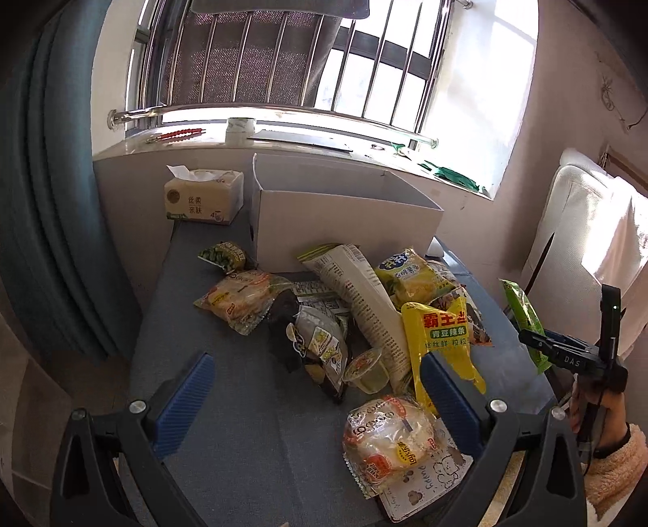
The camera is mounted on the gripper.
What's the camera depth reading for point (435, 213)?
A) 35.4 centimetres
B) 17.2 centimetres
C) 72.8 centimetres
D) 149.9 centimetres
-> A) 35.4 centimetres
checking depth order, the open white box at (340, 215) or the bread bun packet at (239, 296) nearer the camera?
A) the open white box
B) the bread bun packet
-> B) the bread bun packet
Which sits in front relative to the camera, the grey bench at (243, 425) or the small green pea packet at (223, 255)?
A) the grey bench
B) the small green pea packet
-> A) the grey bench
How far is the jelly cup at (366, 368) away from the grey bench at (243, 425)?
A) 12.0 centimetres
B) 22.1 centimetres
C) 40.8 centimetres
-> A) 12.0 centimetres
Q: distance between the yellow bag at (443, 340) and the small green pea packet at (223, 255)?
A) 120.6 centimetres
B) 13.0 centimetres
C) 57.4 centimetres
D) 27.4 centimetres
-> D) 27.4 centimetres
